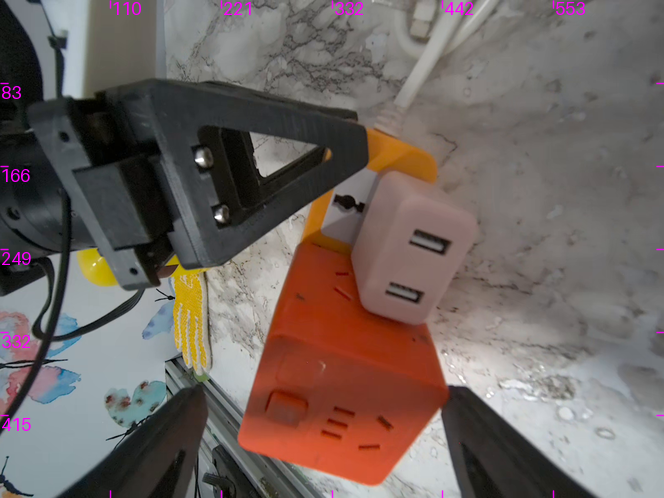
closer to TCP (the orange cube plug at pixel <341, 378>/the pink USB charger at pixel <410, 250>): orange cube plug
